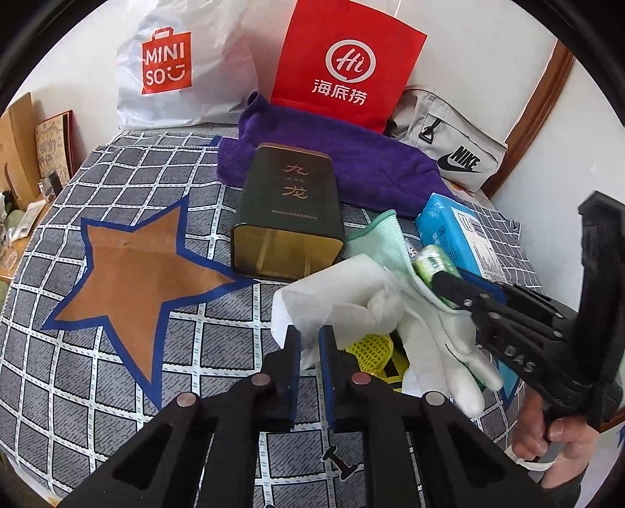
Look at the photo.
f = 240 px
Question: I need to know if point (345, 417) is closer than 1.4 in to the camera. Return a boolean.
Answer: false

Question: Which lies at the greater depth: the crumpled white tissue or point (117, 211)?
Answer: point (117, 211)

Question: hey which is further back, point (315, 71) or point (324, 225)
Answer: point (315, 71)

Question: Where in the image can you see a dark tin?
Answer: (289, 203)

Question: Please compute the straight-line distance between point (329, 124) and the red bag near (344, 67). Report lengths in inches.
Answer: about 4.5 in

Question: From the camera's point of view, is the purple towel near (352, 156) or point (396, 260) farther away?
Answer: the purple towel near (352, 156)

